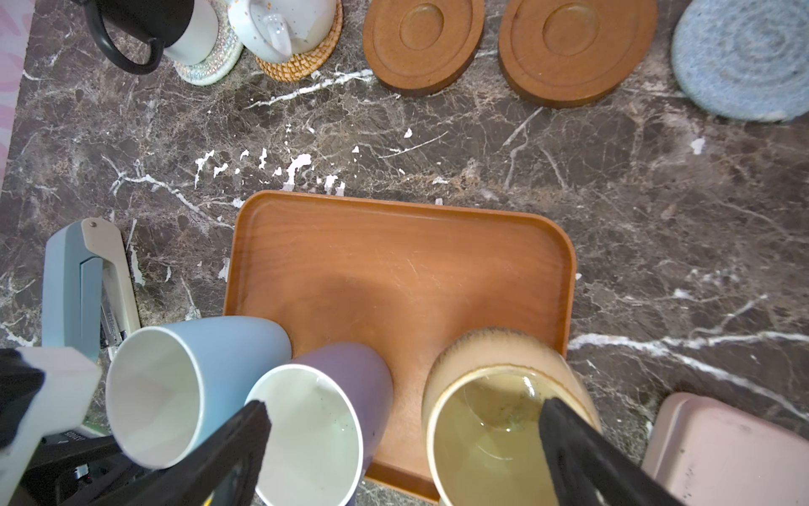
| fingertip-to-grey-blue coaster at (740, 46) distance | 0.31 m. |
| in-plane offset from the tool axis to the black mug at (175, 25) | 0.22 m to the left, 0.15 m up. |
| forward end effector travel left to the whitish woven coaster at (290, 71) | 0.28 m. |
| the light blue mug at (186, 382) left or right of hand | Left. |
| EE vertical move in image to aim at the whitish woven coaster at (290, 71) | Up. |
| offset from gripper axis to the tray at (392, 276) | 0.01 m to the left, 0.04 m down. |
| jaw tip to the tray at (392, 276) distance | 0.16 m. |
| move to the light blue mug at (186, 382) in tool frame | 0.17 m to the left, 0.10 m down, 0.10 m forward. |
